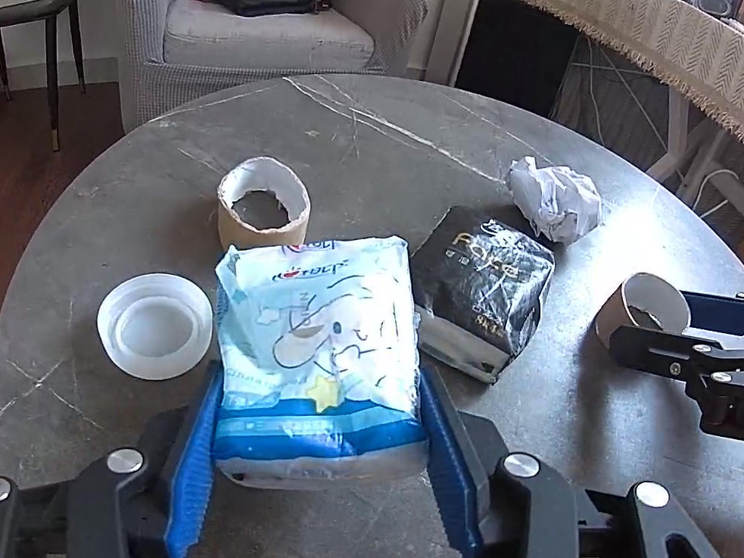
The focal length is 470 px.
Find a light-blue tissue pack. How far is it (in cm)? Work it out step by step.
Location: (318, 333)
Edge pixels: (224, 371), (417, 358)
Span in the image = √((417 − 224)² + (371 − 358)²) = 193 px
Physical span ≈ 4.7 cm
Distance from the camera = focal length × physical span / span in the image = 470 × 4.7 / 193 = 11.4 cm
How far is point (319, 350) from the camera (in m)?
0.110
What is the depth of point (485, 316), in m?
0.156
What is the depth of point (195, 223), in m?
0.205
